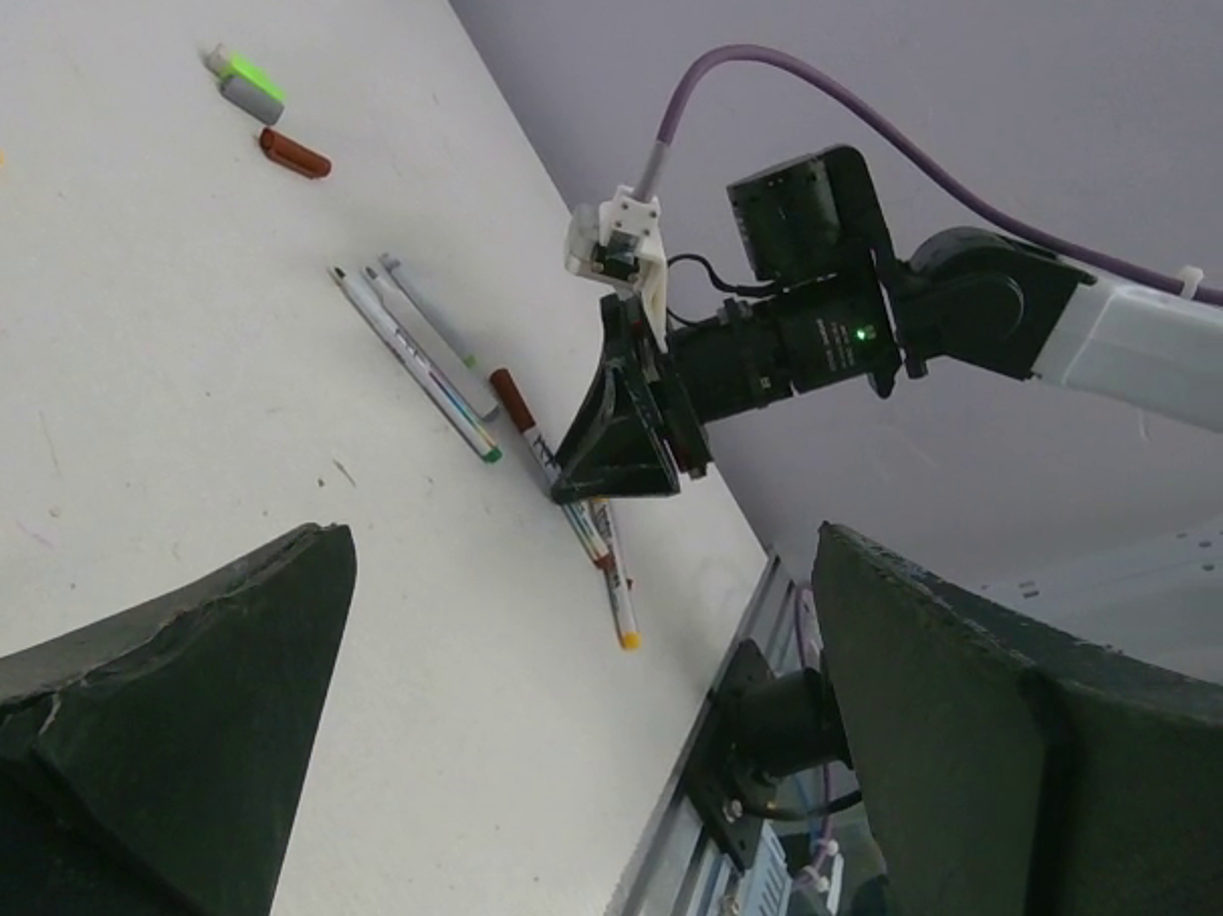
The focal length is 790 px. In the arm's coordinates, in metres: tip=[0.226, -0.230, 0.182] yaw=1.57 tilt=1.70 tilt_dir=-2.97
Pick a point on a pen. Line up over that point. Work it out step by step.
Pen: at (356, 287)
Spot straight below the gripper: (111, 805)
Offset right in the image ≈ -0.011 m, after correcting for the viewing angle (in raw pixels, the point is right of the landing spot)
Offset up in the image ≈ 0.271 m
Image right, in the arm's axes = (cos(yaw), sin(yaw)) = (cos(1.57), sin(1.57)) = (0.001, 1.000)
Image up, in the arm's axes = (-sin(yaw), cos(yaw)) = (-1.000, 0.001)
Move = offset right · image right + offset up · image up = -0.011 · (0.001, 1.000) + 0.271 · (-1.000, 0.001) = (-0.271, -0.011) m
Goal = tip + move = (0.226, -0.230) + (-0.271, -0.011) = (-0.045, -0.241) m
Length of the move = √((-0.271)² + (-0.011)²) = 0.271 m
Lined up before the move (within 0.02 m)? 0.271 ≥ 0.02, so no
